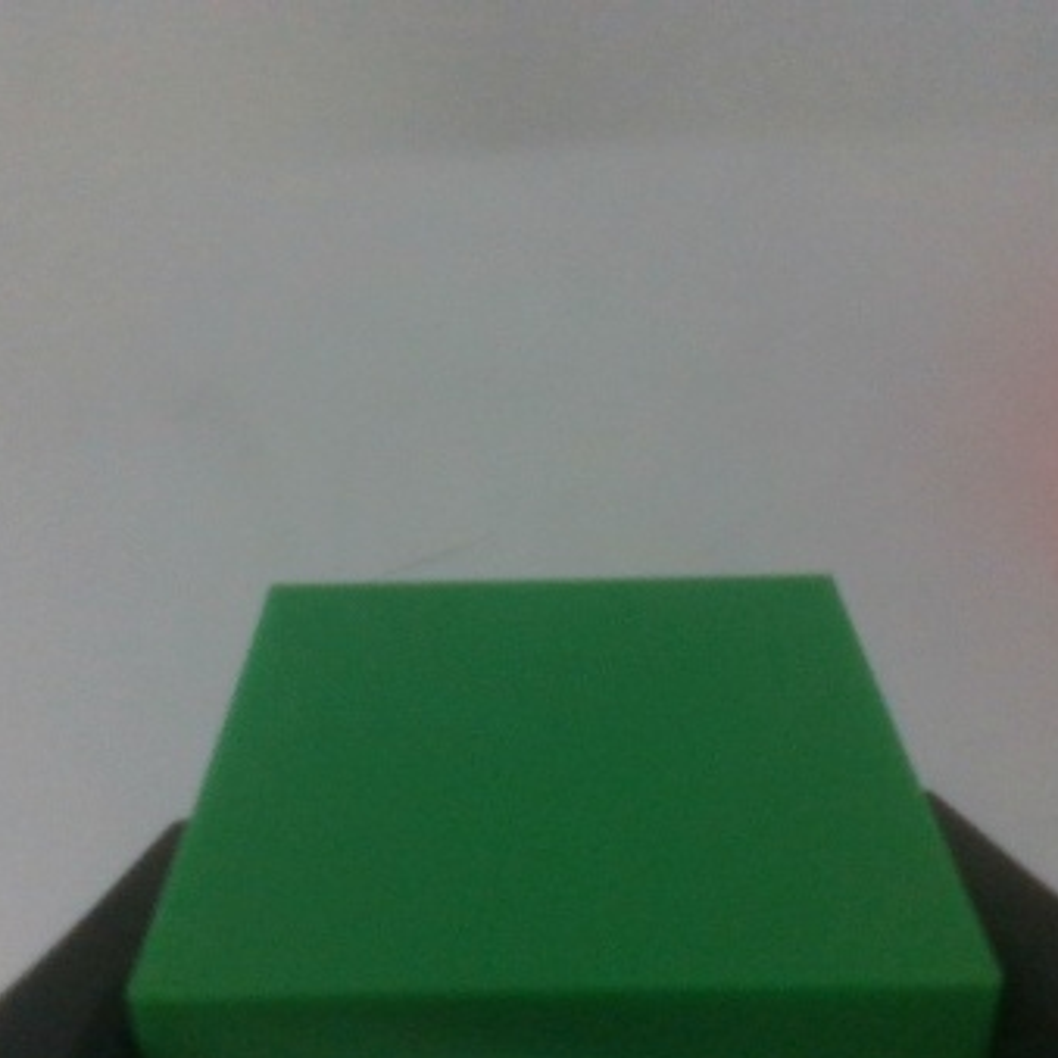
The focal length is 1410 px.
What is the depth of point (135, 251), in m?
0.203
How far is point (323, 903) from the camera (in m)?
0.093
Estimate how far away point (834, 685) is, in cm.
12.5
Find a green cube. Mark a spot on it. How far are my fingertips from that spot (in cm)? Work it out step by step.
Where the fingertips would meet: pixel (581, 908), depth ~ 11.9 cm
Green cube: pixel (566, 894), depth ~ 9.4 cm
Ahead = object depth - fingertip depth = 9.4 - 11.9 = -2.5 cm
Right of the fingertips ~ -0.2 cm
Down from the fingertips ~ -0.7 cm
Total distance = sqrt(ahead**2 + right**2 + down**2) = sqrt((-2.5)**2 + (-0.2)**2 + (-0.7)**2) = 2.6 cm
